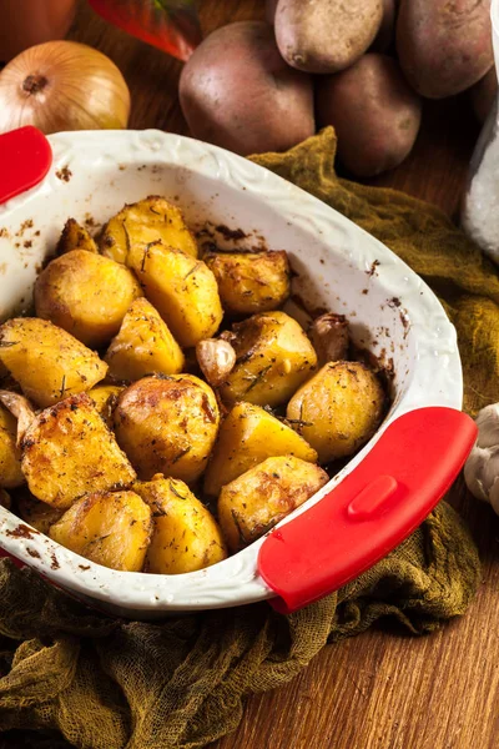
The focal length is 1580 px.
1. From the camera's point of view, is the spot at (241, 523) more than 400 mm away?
Yes.
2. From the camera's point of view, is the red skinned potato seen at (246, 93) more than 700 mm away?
Yes.
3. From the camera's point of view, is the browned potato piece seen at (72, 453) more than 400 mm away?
Yes.
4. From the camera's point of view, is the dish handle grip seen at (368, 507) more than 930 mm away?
No.
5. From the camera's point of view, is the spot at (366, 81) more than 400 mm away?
Yes.
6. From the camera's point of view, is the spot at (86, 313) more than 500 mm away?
Yes.
